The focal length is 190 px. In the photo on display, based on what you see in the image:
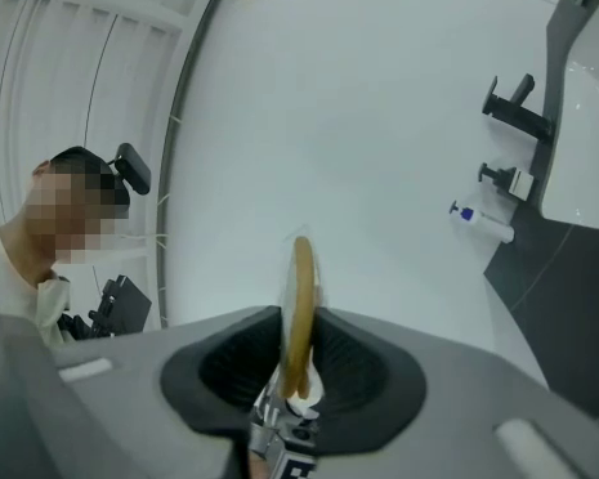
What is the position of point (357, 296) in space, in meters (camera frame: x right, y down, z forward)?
(0.197, 0.199, 0.651)

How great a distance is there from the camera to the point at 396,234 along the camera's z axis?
0.544 m

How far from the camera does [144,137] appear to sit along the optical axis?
3.737ft

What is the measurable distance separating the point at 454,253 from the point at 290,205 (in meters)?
0.568

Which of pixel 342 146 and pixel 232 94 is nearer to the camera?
pixel 342 146

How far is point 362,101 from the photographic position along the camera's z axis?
0.502 m

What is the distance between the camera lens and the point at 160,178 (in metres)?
1.360

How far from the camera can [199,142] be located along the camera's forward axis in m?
1.056

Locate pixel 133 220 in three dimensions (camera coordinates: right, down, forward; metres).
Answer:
(-1.443, -0.117, 1.376)

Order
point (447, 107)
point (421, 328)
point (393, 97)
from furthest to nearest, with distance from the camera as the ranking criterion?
1. point (421, 328)
2. point (393, 97)
3. point (447, 107)

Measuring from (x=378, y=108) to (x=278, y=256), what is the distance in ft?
2.177

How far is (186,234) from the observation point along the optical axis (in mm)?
1327

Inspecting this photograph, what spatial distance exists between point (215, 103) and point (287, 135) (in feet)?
2.080

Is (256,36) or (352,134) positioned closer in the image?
(352,134)

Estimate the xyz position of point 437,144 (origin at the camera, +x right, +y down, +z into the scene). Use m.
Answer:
(0.380, -0.247, 0.423)

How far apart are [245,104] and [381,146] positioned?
0.691 metres

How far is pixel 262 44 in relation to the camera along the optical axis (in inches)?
25.75

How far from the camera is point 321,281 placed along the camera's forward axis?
724mm

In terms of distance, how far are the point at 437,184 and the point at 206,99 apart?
4.313 feet

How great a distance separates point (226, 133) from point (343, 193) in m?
0.730

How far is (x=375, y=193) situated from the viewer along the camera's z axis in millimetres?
552

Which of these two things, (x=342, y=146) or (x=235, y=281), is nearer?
(x=342, y=146)

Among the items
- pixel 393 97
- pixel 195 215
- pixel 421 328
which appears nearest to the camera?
pixel 393 97
